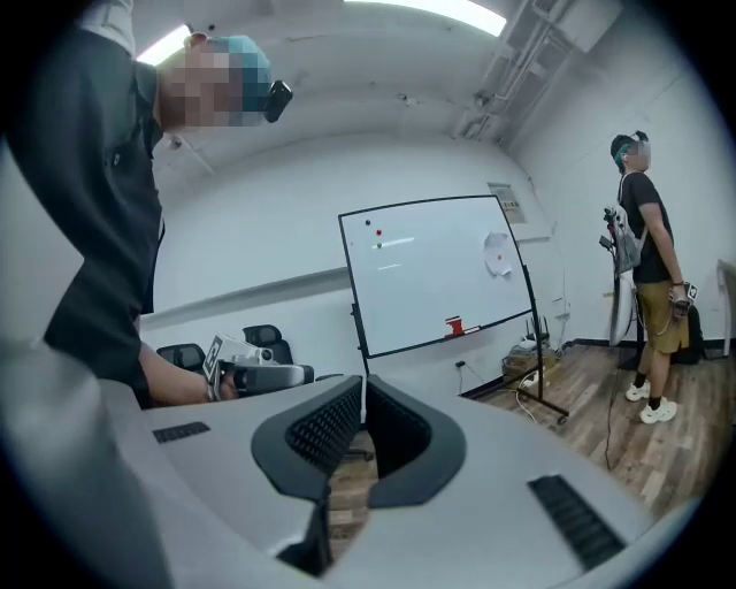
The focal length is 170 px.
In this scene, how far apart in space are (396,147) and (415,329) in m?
1.936

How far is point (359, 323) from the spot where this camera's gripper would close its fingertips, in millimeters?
862

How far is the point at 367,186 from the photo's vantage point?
1.520 meters

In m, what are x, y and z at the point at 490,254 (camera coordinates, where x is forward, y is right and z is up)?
(1.004, 0.805, 0.231)

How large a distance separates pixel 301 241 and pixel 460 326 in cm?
137.1

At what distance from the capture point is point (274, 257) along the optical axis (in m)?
1.380

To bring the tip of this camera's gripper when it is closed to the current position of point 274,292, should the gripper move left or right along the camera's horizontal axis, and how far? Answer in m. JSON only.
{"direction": "left", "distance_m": 0.812}

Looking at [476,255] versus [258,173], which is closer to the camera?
[476,255]

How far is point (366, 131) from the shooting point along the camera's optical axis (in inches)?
62.72

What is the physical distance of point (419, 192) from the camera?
61.02 inches

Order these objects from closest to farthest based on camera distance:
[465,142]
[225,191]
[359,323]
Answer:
[359,323] < [225,191] < [465,142]

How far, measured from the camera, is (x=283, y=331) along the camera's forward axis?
53.87 inches

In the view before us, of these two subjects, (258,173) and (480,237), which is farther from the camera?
(258,173)

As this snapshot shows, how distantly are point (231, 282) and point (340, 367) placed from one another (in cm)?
122.7

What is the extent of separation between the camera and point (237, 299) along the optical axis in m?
1.363

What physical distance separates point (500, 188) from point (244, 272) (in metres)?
2.994

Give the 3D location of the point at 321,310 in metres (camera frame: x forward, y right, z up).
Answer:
(1.408, -0.395, -0.169)

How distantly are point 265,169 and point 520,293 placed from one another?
2575 mm

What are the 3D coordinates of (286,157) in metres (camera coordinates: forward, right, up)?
(1.513, -0.891, 1.442)

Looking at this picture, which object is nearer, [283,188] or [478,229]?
[478,229]

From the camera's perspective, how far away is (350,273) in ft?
3.266

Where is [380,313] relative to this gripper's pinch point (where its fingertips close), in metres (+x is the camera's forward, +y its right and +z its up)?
(0.857, 0.069, -0.080)

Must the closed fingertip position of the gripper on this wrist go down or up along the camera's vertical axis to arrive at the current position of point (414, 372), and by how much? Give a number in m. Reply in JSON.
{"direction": "down", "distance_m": 0.673}

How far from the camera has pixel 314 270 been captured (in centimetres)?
139.0

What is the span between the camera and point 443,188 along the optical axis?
158.0 centimetres

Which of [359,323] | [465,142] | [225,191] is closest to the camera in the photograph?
[359,323]

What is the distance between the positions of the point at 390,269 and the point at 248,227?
1.398m
